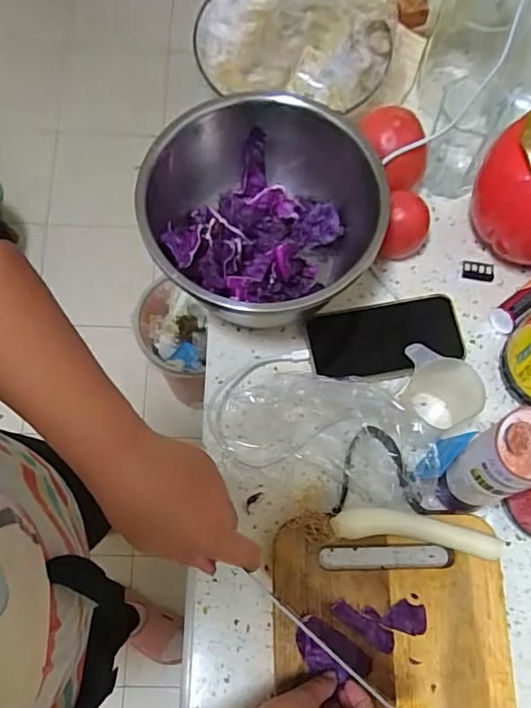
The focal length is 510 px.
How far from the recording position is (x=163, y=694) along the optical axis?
1.021 metres

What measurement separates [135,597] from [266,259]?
92.8 centimetres

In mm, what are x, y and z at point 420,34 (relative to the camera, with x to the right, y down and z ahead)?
(168, -316, 659)

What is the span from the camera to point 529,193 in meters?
0.508

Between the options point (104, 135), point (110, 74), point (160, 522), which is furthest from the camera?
point (110, 74)

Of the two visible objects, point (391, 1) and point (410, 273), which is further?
point (391, 1)

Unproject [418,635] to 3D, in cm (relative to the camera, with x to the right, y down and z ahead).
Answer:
(13.1, 24.1, 38.4)

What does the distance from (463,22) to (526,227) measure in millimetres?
262

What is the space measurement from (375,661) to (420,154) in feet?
1.559

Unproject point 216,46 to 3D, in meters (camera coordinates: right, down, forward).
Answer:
(-0.051, -0.300, 0.654)

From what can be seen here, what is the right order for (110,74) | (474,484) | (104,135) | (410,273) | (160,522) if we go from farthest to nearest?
(110,74) > (104,135) > (410,273) > (474,484) > (160,522)

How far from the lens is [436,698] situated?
1.188 feet

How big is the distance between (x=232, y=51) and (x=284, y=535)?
520 millimetres

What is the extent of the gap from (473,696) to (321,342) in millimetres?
363

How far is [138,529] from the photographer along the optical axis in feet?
1.015

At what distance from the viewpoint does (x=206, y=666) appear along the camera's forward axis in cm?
39.1

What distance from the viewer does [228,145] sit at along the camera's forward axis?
0.579 meters

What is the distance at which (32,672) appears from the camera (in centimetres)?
27.3

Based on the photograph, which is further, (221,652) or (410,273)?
(410,273)

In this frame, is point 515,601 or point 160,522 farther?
point 515,601

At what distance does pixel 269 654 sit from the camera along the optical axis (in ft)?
1.294

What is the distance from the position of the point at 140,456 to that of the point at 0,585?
10.4 cm

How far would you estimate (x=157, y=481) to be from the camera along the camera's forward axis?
12.08 inches
